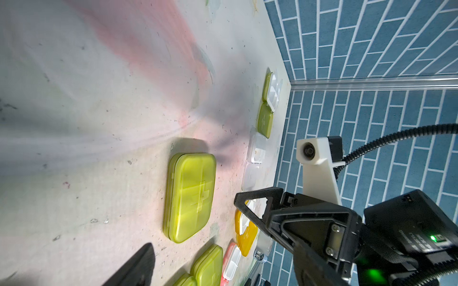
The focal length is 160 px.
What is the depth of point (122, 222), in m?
0.142
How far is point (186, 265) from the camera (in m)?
0.238
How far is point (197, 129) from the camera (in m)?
0.208
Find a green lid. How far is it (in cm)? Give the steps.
Location: (191, 168)
Opposite edges: (185, 240), (193, 153)
Size in the image = sqrt((193 - 185)^2 + (240 - 153)^2) = 87 px
Actual size: about 10.0 cm
Distance from the camera = focal length * actual size / size in the image = 160 * 10.0 / 87 = 18.4 cm
